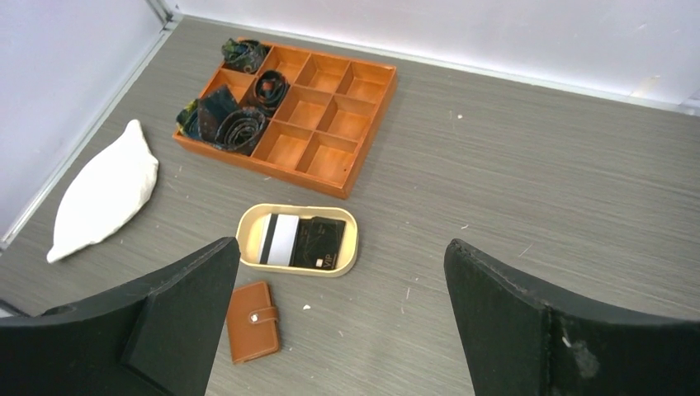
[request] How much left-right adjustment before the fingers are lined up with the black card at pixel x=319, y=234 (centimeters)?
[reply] 3.7 cm left
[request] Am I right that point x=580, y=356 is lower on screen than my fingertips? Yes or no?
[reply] Yes
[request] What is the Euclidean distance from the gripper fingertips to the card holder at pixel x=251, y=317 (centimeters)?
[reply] 41.9 cm
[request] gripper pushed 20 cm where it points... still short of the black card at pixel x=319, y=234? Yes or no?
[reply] Yes
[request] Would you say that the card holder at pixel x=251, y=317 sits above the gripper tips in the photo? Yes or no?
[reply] No
